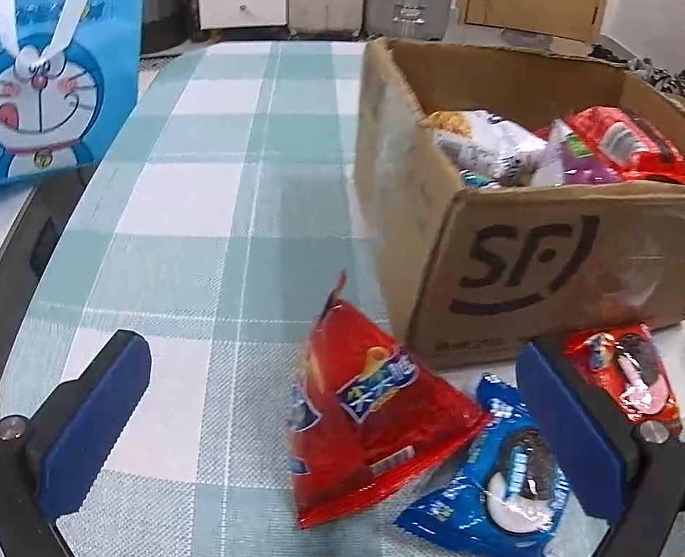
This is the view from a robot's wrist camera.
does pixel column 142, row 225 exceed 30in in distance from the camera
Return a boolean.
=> False
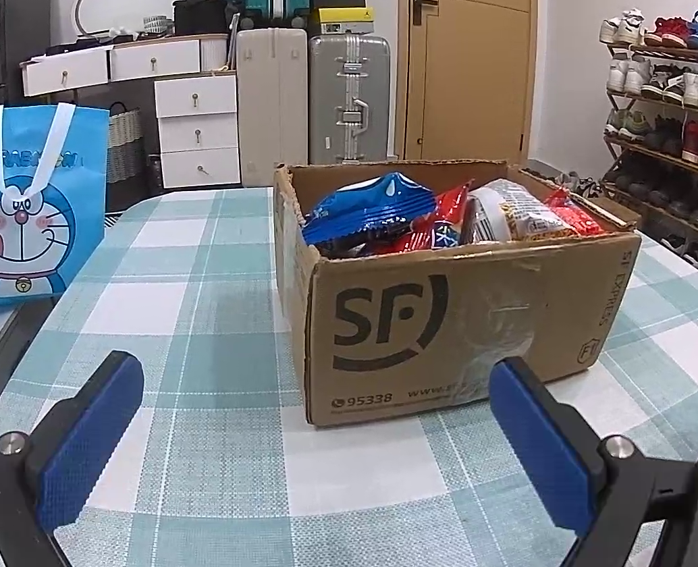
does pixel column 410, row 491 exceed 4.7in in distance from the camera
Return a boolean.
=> True
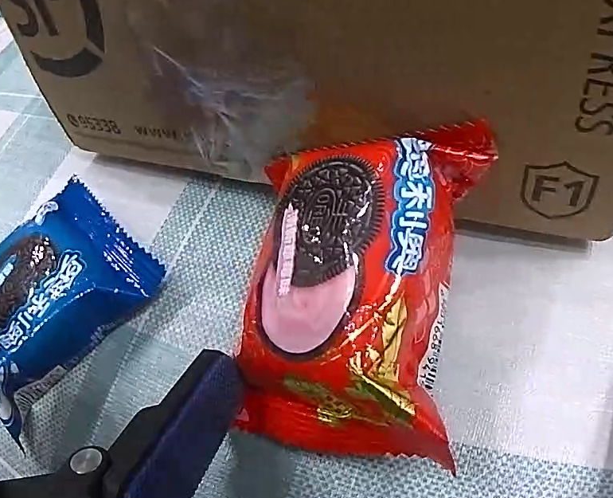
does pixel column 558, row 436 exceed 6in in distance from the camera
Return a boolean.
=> False
